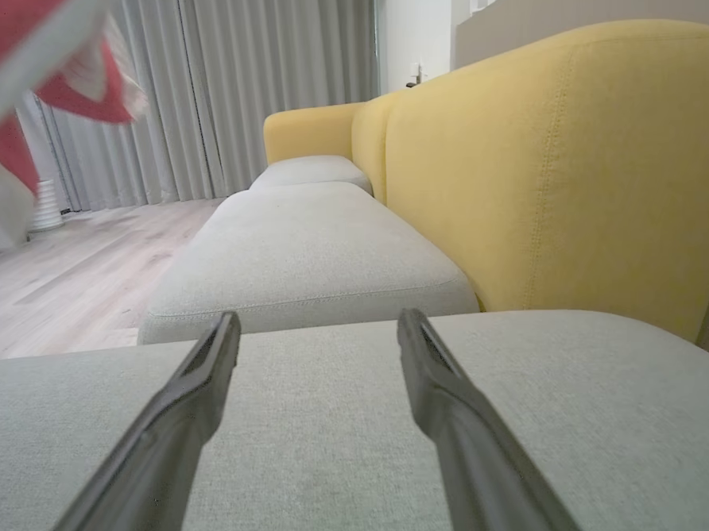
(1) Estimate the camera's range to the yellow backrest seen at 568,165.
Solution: I'd say 21 in.
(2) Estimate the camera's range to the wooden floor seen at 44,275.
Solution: I'd say 71 in.
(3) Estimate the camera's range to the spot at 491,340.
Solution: I'd say 16 in.
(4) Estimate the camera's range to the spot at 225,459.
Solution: I'd say 10 in.
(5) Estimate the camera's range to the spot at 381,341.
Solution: I'd say 16 in.
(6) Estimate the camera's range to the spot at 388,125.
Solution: I'd say 60 in.
